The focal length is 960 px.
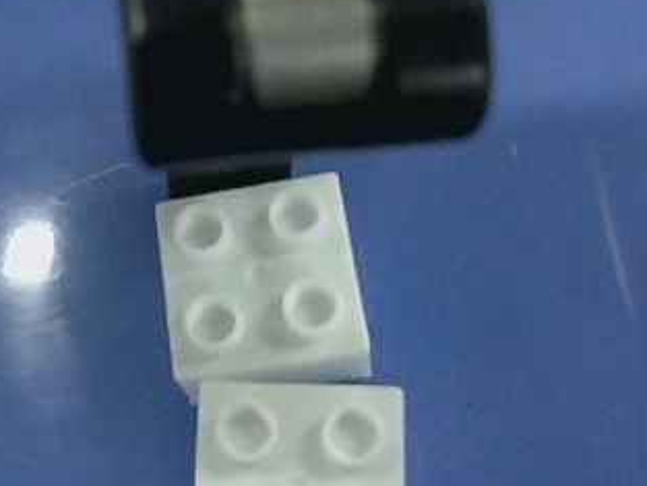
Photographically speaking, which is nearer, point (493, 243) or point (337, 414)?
point (337, 414)

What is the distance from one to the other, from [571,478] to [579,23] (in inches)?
3.45

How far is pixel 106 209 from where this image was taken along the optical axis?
18.5 cm

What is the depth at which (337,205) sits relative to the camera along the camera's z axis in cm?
16.0

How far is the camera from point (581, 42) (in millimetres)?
192

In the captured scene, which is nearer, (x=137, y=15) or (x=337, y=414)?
(x=137, y=15)

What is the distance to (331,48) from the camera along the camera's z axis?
0.229 feet

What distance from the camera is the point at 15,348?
0.176 meters

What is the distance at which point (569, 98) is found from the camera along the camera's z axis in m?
0.188

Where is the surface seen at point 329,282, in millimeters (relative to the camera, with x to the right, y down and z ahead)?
(1, 6, 154)

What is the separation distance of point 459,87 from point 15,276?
0.431 ft

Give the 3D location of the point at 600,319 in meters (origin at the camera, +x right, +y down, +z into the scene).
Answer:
(0.048, 0.013, 0.173)

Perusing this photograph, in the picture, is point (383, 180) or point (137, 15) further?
point (383, 180)

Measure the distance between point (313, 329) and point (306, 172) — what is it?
0.146 ft

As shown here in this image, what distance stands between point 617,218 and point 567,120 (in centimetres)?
2.1

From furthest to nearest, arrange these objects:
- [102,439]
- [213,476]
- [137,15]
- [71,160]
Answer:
[71,160], [102,439], [213,476], [137,15]

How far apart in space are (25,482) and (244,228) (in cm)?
6.1

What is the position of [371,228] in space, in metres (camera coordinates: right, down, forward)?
(0.009, -0.003, 0.181)

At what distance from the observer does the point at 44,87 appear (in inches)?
7.71

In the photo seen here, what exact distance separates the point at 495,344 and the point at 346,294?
0.033m

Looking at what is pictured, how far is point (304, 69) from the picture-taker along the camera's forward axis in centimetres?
7.0

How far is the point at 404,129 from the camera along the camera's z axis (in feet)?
0.242

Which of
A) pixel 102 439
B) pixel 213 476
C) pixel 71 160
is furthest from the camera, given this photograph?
pixel 71 160
